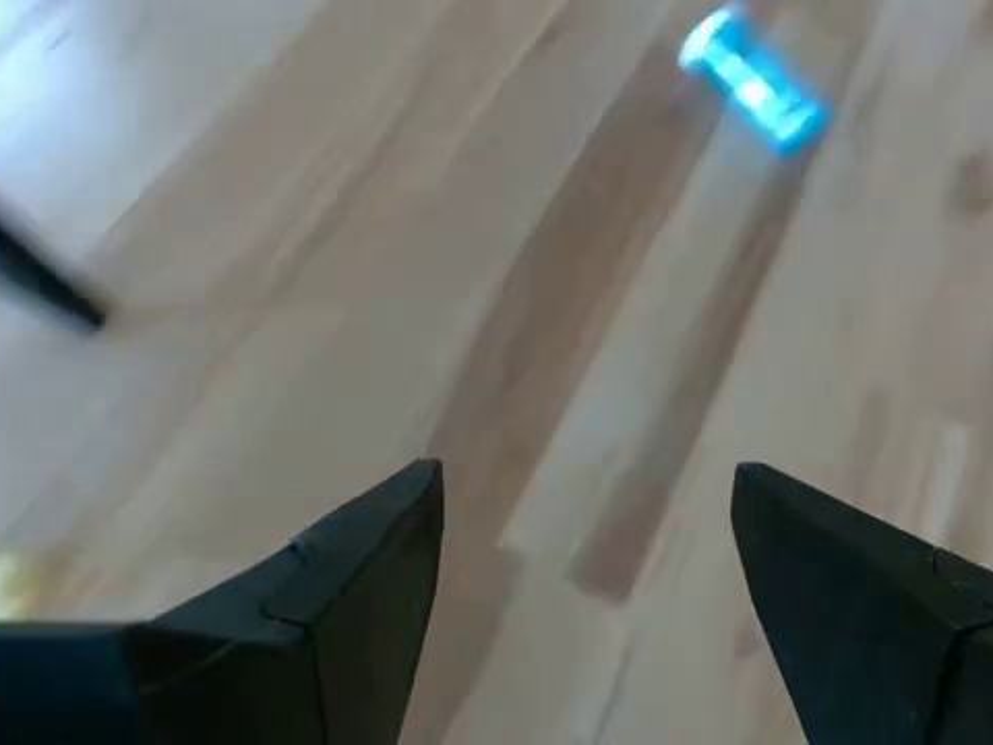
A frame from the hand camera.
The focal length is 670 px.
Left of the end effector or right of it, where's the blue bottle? right
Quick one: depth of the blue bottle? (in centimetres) 27.5 centimetres
